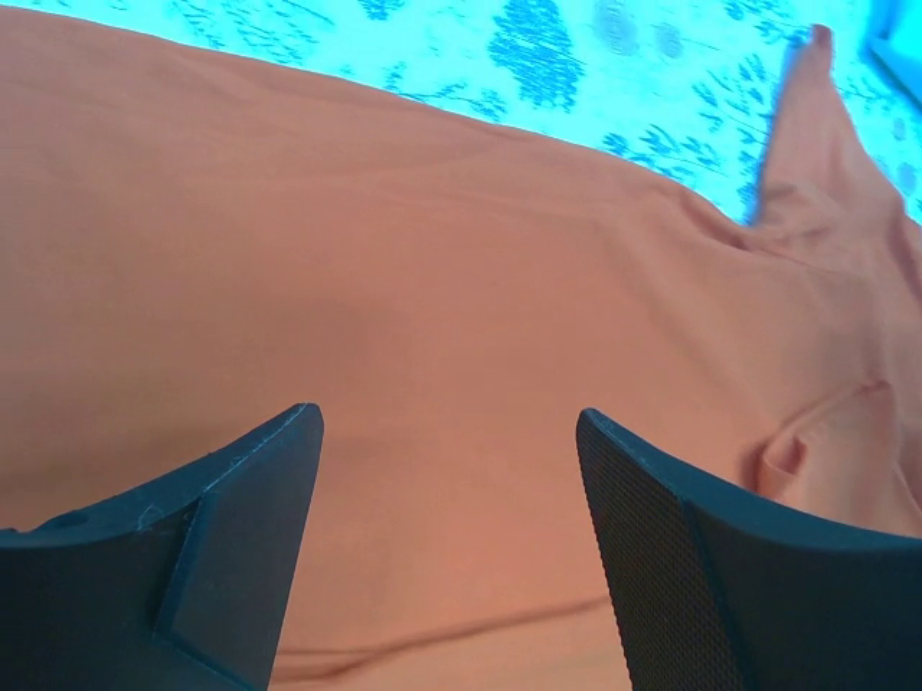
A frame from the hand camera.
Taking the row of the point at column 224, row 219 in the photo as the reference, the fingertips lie below it.
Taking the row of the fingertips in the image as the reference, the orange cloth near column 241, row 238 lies above it.
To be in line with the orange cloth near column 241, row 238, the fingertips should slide 8 cm to the left.
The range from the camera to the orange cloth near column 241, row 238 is 22 cm.
